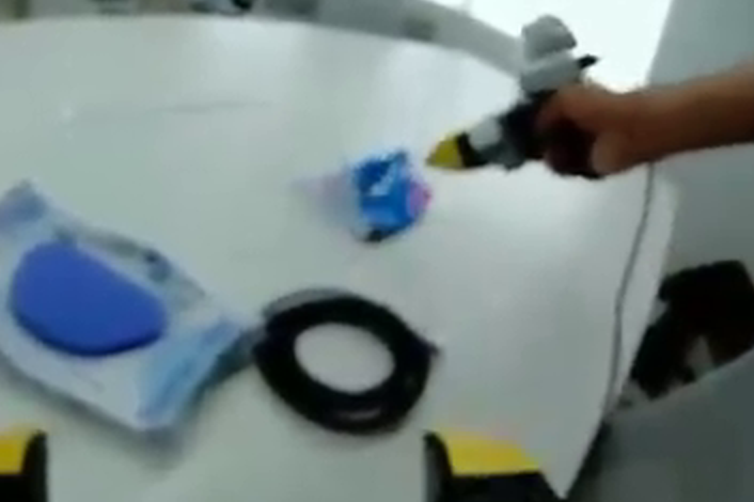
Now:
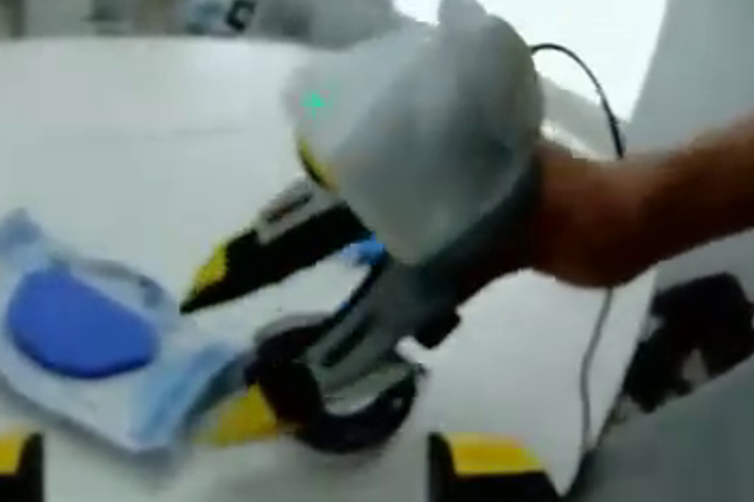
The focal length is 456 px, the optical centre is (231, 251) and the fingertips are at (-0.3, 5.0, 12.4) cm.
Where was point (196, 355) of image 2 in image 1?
[204, 330]
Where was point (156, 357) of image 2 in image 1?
[164, 333]
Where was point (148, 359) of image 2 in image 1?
[156, 335]
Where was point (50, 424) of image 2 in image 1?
[54, 404]
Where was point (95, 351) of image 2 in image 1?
[100, 327]
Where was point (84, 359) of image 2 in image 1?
[89, 336]
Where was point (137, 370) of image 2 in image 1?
[145, 347]
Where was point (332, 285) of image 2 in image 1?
[342, 258]
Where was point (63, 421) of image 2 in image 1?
[67, 401]
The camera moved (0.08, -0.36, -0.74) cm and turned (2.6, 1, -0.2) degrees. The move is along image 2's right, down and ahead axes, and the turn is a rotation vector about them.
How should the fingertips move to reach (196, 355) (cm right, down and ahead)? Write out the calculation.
In image 1: (204, 330)
Lens distortion: small
Corrected for the turn = (204, 330) rotated by (-2.6, -1, 0.2) degrees = (195, 351)
Parallax in y = 351 − 355 = -4 px, too small to triangulate
Depth ≈ 26.6 cm
Right of the camera = (x − centre x) × depth ÷ focal length = (196 − 231) × 26.6 ÷ 456 = -2.0 cm
Down from the camera = (y − centre y) × depth ÷ focal length = (355 − 251) × 26.6 ÷ 456 = 6.1 cm
Offset = (right, down, depth) − fingertips = (-2.0, 6.1, 26.6) − (-0.3, 5.0, 12.4) = (-1.7, 1.1, 14.2) cm
Between the fingers? no
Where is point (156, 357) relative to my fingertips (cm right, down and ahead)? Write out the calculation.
In image 1: (164, 333)
Lens distortion: small
Corrected for the turn = (164, 333) rotated by (-2.6, -1, 0.2) degrees = (155, 355)
Parallax in y = 355 − 357 = -2 px, too small to triangulate
Depth ≈ 26.2 cm
Right of the camera ≈ -4.4 cm
Down from the camera ≈ 6.3 cm
Offset = (right, down, depth) − fingertips = (-4.4, 6.3, 26.2) − (-0.3, 5.0, 12.4) = (-4.1, 1.3, 13.8) cm
Between the fingers? no
